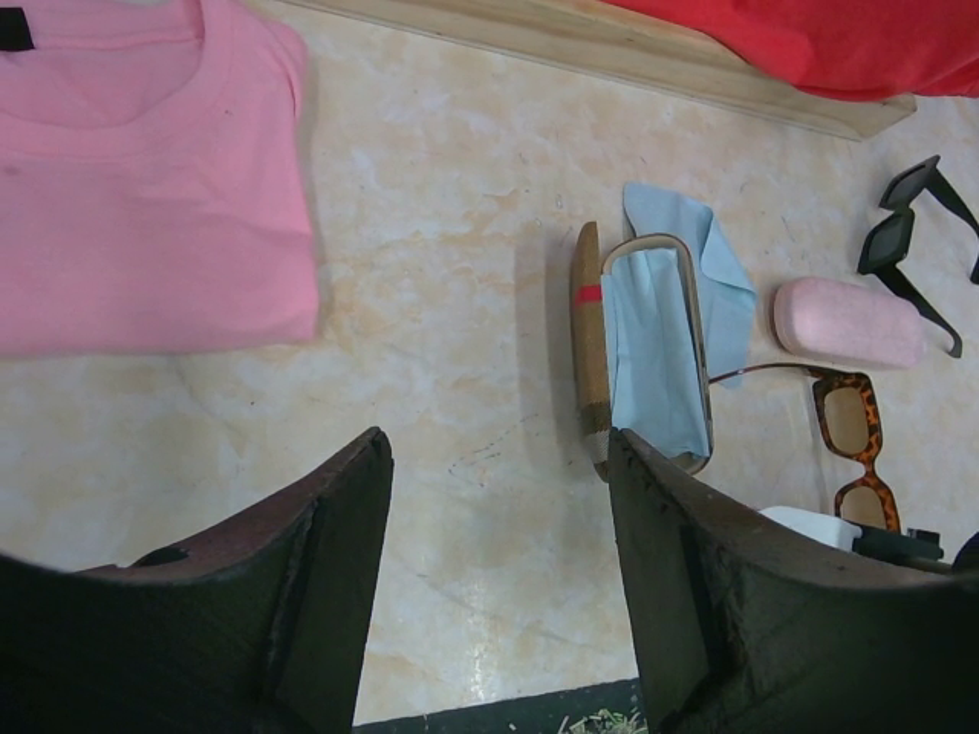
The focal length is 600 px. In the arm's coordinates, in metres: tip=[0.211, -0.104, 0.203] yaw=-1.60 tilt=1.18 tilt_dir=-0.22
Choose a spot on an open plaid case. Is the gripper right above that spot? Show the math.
Open plaid case: pixel (588, 344)
Spot straight below the gripper: (359, 492)
Gap right in the image ≈ 0.115 m
Gap up in the image ≈ 0.082 m
Image right, in the arm's axes = (cos(yaw), sin(yaw)) = (cos(-1.60), sin(-1.60)) = (-0.029, -1.000)
Image up, in the arm's axes = (-sin(yaw), cos(yaw)) = (1.000, -0.029)
Move = gap right * image right + gap up * image up = 0.115 * (-0.029, -1.000) + 0.082 * (1.000, -0.029) = (0.079, -0.117) m
New position = tip + move = (0.211, -0.104) + (0.079, -0.117) = (0.290, -0.221) m
Distance to move = sqrt(0.079^2 + (-0.117)^2) = 0.141 m
Lined up (within 0.02 m)? 0.141 >= 0.02, so no
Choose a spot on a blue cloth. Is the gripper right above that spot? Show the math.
Blue cloth: pixel (658, 352)
Spot straight below the gripper: (359, 492)
Gap right in the image ≈ 0.178 m
Gap up in the image ≈ 0.090 m
Image right, in the arm's axes = (cos(yaw), sin(yaw)) = (cos(-1.60), sin(-1.60)) = (-0.029, -1.000)
Image up, in the arm's axes = (-sin(yaw), cos(yaw)) = (1.000, -0.029)
Move = gap right * image right + gap up * image up = 0.178 * (-0.029, -1.000) + 0.090 * (1.000, -0.029) = (0.085, -0.181) m
New position = tip + move = (0.211, -0.104) + (0.085, -0.181) = (0.296, -0.285) m
Distance to move = sqrt(0.085^2 + (-0.181)^2) = 0.200 m
Lined up (within 0.02 m)? 0.200 >= 0.02, so no
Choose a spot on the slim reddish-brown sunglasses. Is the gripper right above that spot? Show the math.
Slim reddish-brown sunglasses: pixel (846, 421)
Spot straight below the gripper: (359, 492)
Gap right in the image ≈ 0.364 m
Gap up in the image ≈ 0.061 m
Image right, in the arm's axes = (cos(yaw), sin(yaw)) = (cos(-1.60), sin(-1.60)) = (-0.029, -1.000)
Image up, in the arm's axes = (-sin(yaw), cos(yaw)) = (1.000, -0.029)
Move = gap right * image right + gap up * image up = 0.364 * (-0.029, -1.000) + 0.061 * (1.000, -0.029) = (0.050, -0.366) m
New position = tip + move = (0.211, -0.104) + (0.050, -0.366) = (0.261, -0.470) m
Distance to move = sqrt(0.050^2 + (-0.366)^2) = 0.369 m
Lined up (within 0.02 m)? 0.369 >= 0.02, so no
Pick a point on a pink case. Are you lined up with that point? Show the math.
Pink case: pixel (846, 321)
Spot straight below the gripper: (359, 492)
Gap right in the image ≈ 0.359 m
Gap up in the image ≈ 0.135 m
Image right, in the arm's axes = (cos(yaw), sin(yaw)) = (cos(-1.60), sin(-1.60)) = (-0.029, -1.000)
Image up, in the arm's axes = (-sin(yaw), cos(yaw)) = (1.000, -0.029)
Move = gap right * image right + gap up * image up = 0.359 * (-0.029, -1.000) + 0.135 * (1.000, -0.029) = (0.125, -0.363) m
New position = tip + move = (0.211, -0.104) + (0.125, -0.363) = (0.336, -0.467) m
Distance to move = sqrt(0.125^2 + (-0.363)^2) = 0.384 m
Lined up (within 0.02 m)? 0.384 >= 0.02, so no
